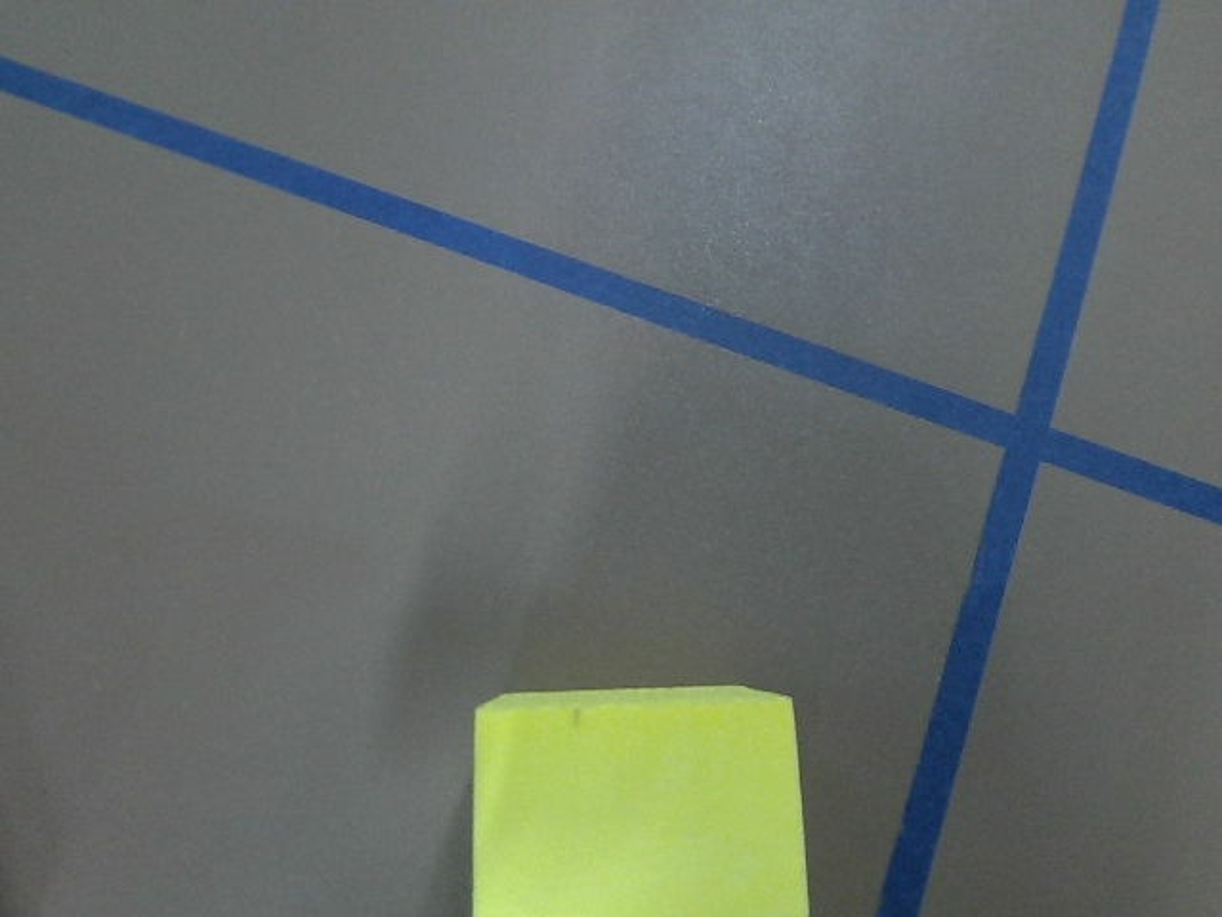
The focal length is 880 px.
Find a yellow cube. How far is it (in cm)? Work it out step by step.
Position in the image: (634, 801)
Edges: (474, 801), (799, 801)
Size in pixels = 799 - 474 = 325 px
True size ~ 5.9 cm
Distance = focal length * true size / size in pixels = 880 * 5.9 / 325 = 16.0 cm
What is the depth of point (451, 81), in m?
0.256
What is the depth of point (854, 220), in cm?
25.2
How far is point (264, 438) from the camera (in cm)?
23.3
